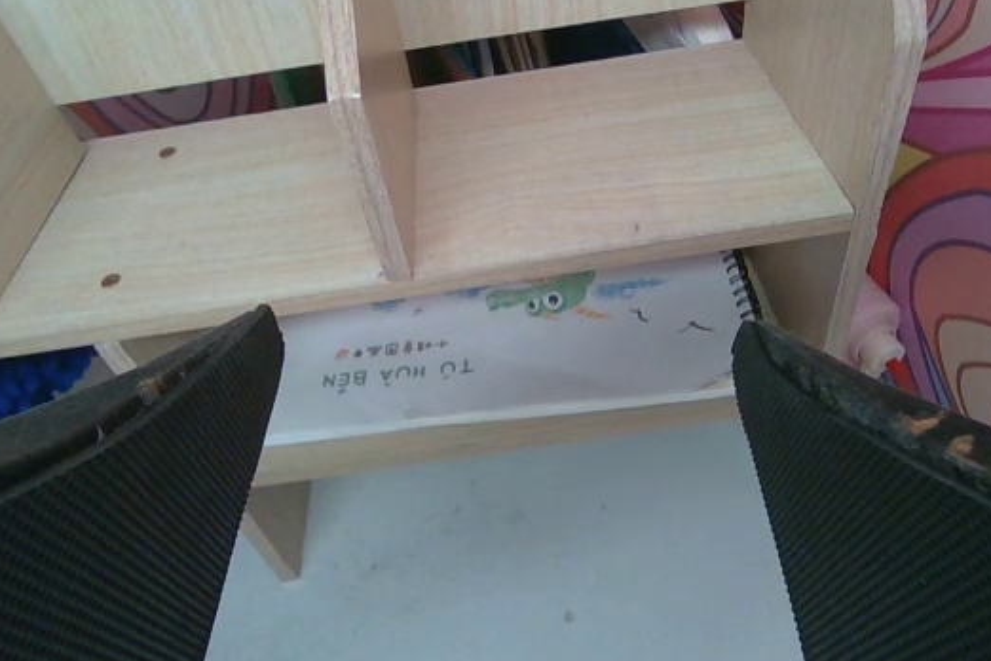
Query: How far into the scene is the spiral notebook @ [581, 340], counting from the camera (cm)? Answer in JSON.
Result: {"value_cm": 40.9}
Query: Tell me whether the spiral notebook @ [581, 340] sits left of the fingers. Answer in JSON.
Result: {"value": false}
